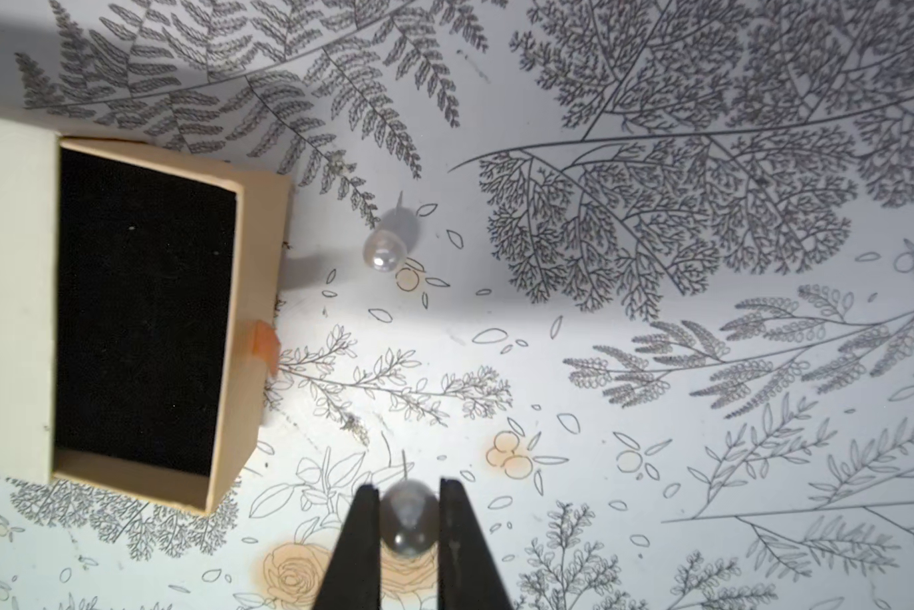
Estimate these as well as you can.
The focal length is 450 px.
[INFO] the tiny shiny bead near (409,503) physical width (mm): 11
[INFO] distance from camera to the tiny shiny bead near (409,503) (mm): 87
